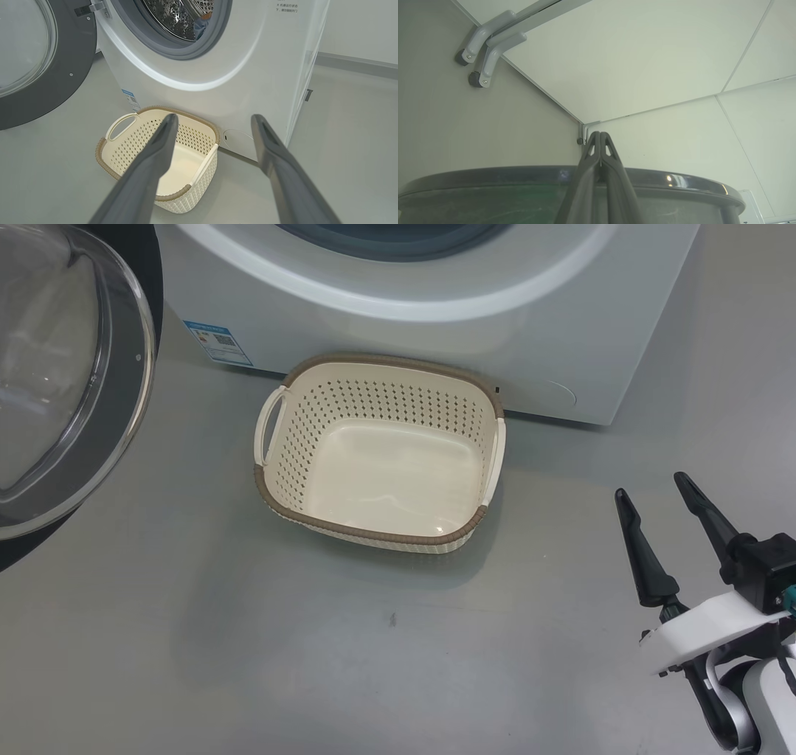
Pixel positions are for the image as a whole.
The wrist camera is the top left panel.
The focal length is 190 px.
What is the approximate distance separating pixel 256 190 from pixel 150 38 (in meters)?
0.46

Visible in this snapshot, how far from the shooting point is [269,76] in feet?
1.05

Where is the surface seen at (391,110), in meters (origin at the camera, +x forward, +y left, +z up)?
(0.584, -0.652, 0.005)

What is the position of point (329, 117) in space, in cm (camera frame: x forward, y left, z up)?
(60.9, -44.1, -1.9)

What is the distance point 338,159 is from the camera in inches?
19.35

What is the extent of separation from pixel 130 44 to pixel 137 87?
5.17 inches

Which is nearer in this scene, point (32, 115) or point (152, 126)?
point (32, 115)

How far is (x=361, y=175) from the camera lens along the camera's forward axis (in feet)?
1.46

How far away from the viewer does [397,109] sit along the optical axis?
0.58m

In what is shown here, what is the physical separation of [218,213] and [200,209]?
0.153 feet

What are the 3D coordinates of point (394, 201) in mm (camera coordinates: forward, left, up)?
(385, -450, -206)

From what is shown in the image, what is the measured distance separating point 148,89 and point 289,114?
385 millimetres

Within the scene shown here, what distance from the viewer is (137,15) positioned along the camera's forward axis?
18.52 inches

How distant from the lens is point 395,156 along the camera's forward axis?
0.47 meters

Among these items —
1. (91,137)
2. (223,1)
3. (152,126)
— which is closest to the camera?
(223,1)

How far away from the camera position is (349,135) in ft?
1.78

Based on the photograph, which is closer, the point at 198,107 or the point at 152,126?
the point at 198,107

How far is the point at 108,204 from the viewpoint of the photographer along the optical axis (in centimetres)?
6.2

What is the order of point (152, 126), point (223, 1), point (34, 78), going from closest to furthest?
1. point (223, 1)
2. point (34, 78)
3. point (152, 126)

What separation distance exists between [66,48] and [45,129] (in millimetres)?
563

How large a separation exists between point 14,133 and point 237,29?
3.380 feet

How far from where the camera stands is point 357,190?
420mm

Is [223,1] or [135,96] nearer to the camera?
[223,1]
